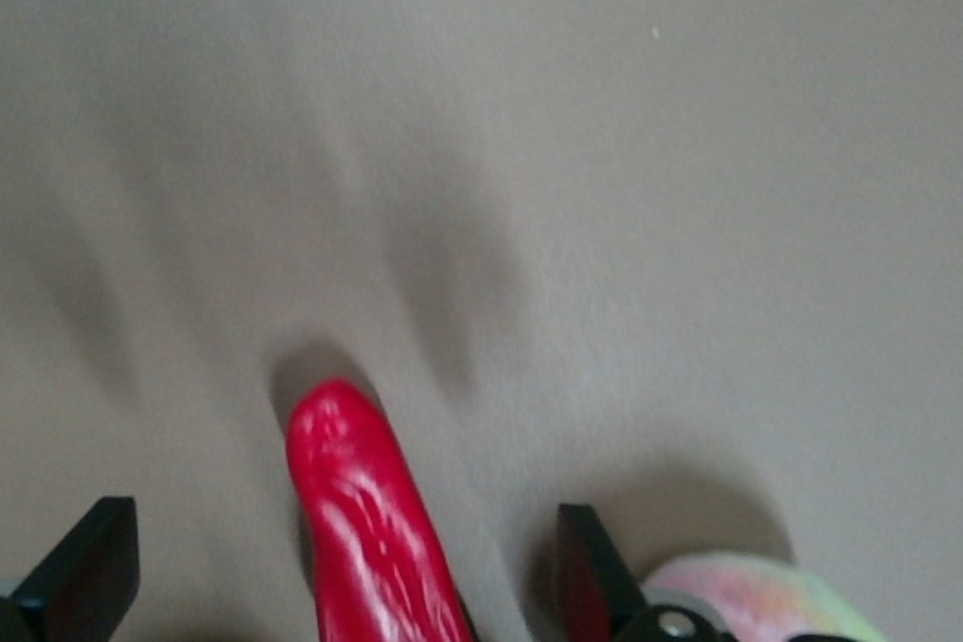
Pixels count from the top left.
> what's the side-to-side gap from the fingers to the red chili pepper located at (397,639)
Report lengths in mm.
11 millimetres right
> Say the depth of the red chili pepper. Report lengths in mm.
179 millimetres
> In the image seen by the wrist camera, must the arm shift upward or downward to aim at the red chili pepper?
down
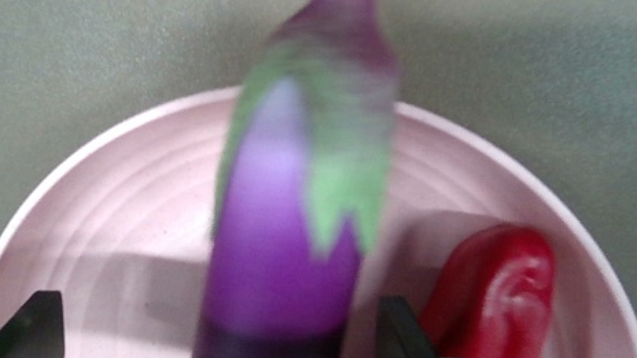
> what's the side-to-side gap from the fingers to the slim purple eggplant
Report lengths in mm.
21 millimetres right
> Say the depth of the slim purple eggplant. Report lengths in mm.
112 millimetres
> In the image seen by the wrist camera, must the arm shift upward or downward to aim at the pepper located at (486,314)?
up
